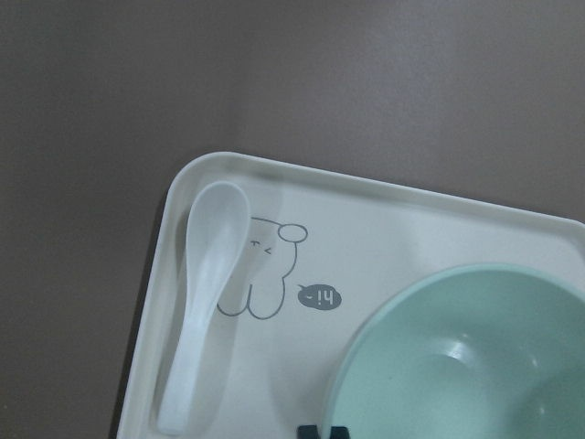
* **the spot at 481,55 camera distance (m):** 0.31
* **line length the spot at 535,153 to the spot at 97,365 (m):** 0.33
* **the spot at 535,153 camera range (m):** 0.31
